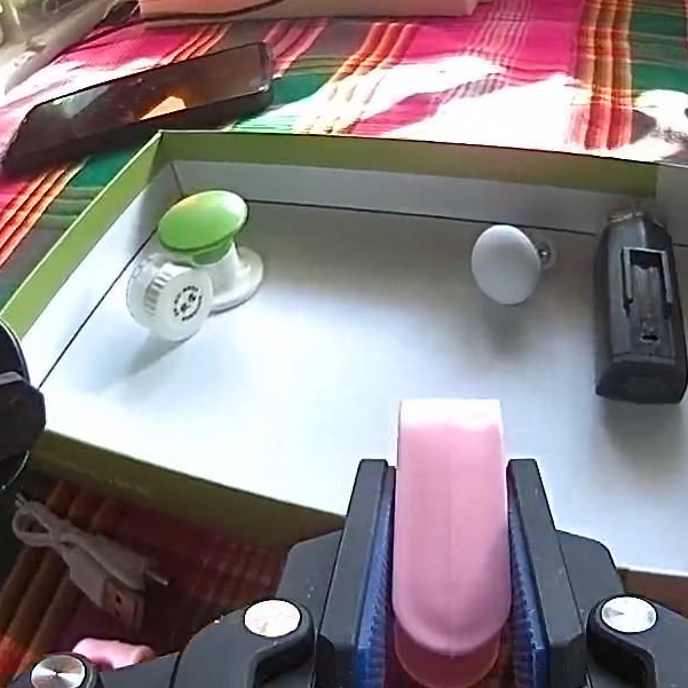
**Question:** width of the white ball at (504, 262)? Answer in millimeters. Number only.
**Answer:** 24

